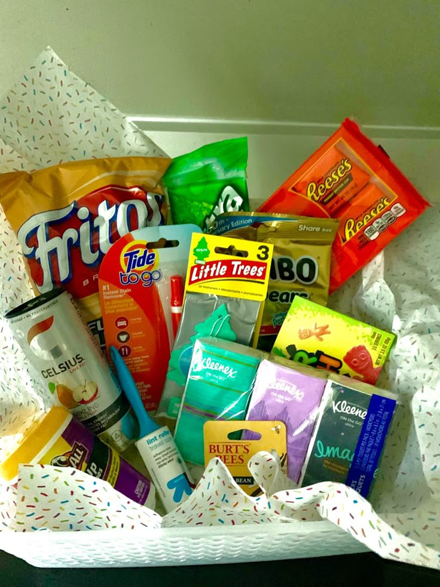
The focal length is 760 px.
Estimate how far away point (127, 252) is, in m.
0.702
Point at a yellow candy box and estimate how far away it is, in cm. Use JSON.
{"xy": [333, 341], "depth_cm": 67.3}
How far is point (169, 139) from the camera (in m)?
0.834
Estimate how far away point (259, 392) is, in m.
0.661
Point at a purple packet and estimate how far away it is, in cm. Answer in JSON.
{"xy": [288, 405], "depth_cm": 65.4}
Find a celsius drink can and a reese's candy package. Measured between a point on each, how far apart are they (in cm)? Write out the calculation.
Celsius drink can: at (73, 365), depth ~ 66.4 cm
Reese's candy package: at (351, 197), depth ~ 71.1 cm
Gap across the image ~ 29.3 cm
Depth gap = 71.1 - 66.4 = 4.7 cm
Straight-line distance = sqrt(gap across the image**2 + depth gap**2) = sqrt(29.3**2 + 4.7**2) = 29.7 cm
